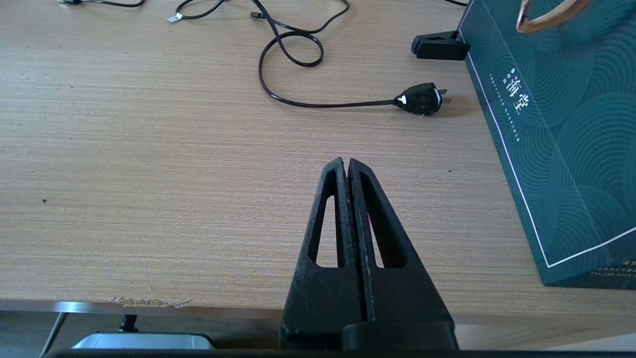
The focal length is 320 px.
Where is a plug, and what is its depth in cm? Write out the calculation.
Location: (420, 100)
Edges: (416, 85), (426, 115)
Apparent span = sqrt((426 - 416)^2 + (115 - 85)^2) = 32 px
Actual span: about 3.3 cm
Distance from the camera = focal length * actual span / apparent span = 320 * 3.3 / 32 = 33.0 cm
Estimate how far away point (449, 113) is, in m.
0.352
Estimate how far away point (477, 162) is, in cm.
32.3
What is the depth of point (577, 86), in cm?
23.8
